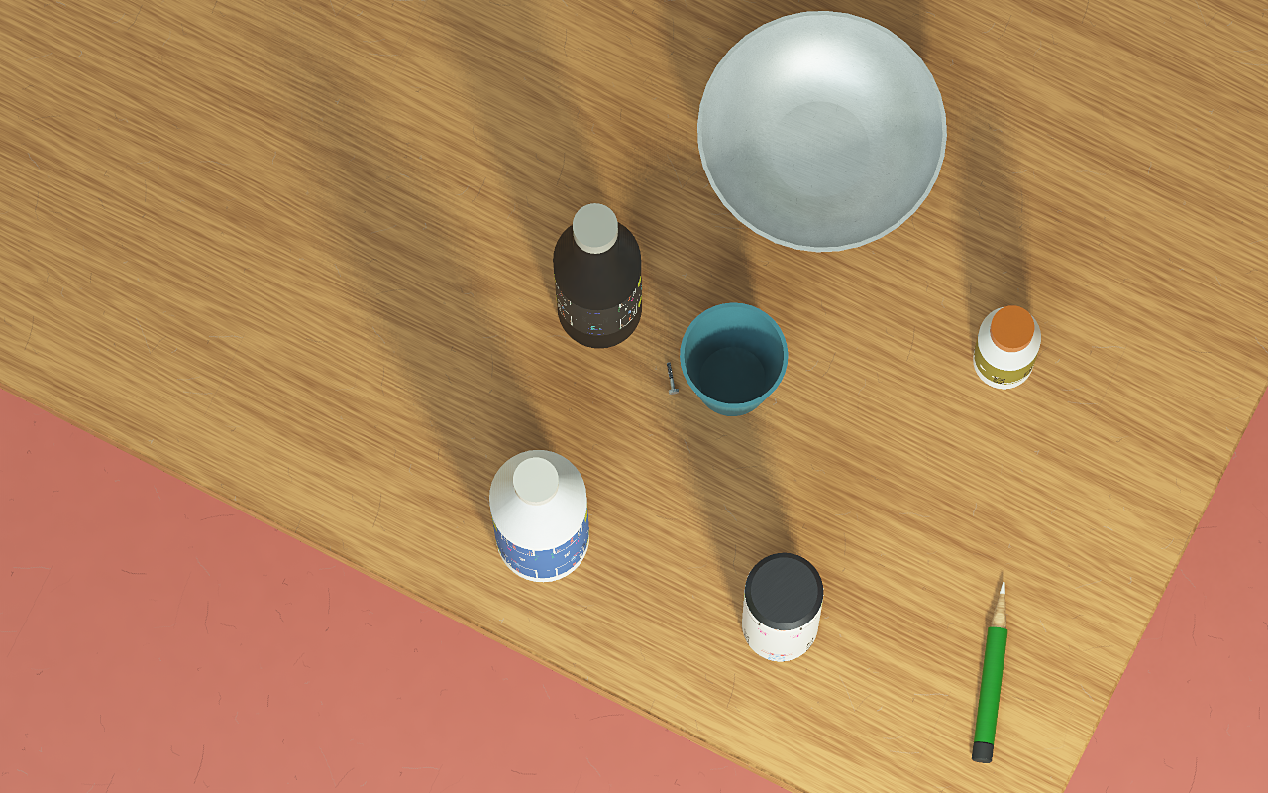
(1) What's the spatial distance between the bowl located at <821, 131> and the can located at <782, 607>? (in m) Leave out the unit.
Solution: 0.39
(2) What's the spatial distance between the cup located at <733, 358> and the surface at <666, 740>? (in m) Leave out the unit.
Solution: 0.68
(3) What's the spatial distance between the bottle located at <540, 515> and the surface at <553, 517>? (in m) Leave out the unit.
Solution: 0.01
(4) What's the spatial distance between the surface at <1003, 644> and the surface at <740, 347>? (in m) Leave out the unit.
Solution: 0.28
